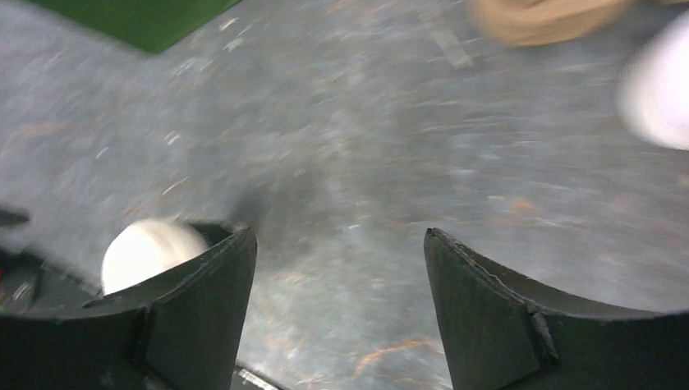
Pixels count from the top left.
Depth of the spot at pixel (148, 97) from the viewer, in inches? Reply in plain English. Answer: It's about 16.6 in away.
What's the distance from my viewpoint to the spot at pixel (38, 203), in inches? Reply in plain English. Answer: 18.6 in, roughly.
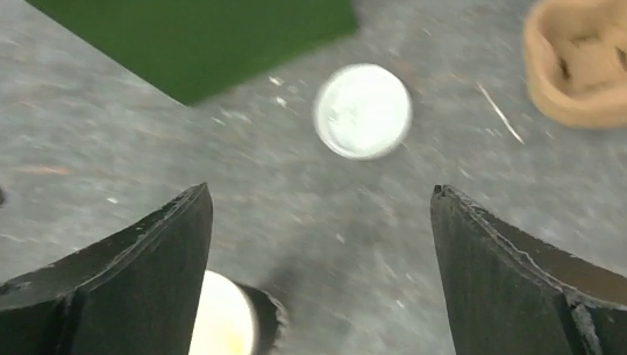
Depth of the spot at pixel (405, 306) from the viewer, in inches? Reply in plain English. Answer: It's about 17.6 in away.
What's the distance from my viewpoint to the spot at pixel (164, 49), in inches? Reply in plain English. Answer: 17.9 in, roughly.
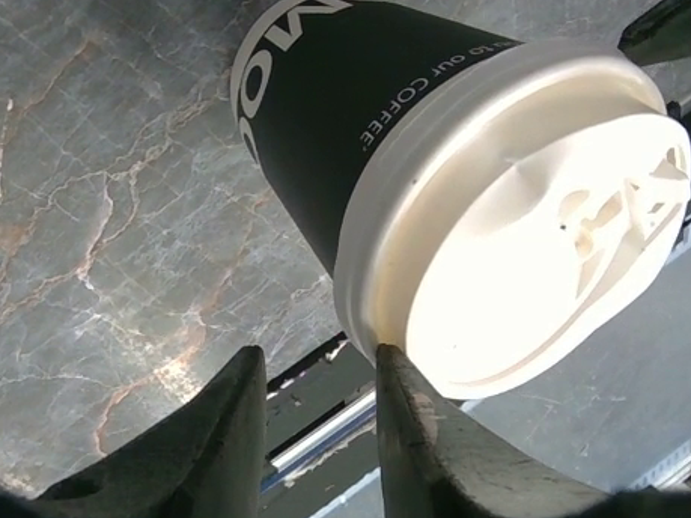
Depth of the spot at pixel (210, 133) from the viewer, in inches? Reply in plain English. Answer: It's about 8.6 in away.
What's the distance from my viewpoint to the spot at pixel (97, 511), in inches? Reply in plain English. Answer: 2.3 in, roughly.
